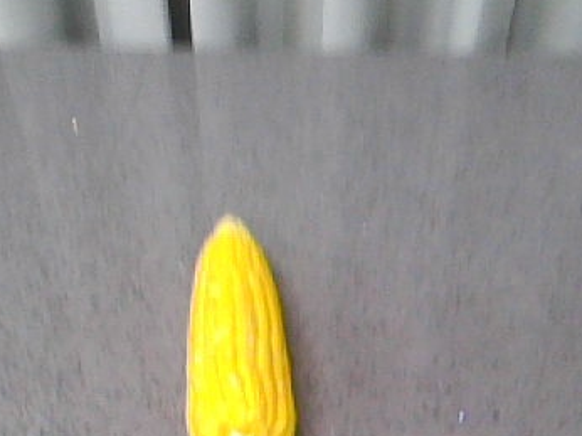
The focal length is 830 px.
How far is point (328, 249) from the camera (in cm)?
51.3
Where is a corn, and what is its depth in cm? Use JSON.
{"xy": [241, 406], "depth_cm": 36.2}
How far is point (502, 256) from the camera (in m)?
0.511
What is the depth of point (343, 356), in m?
0.448
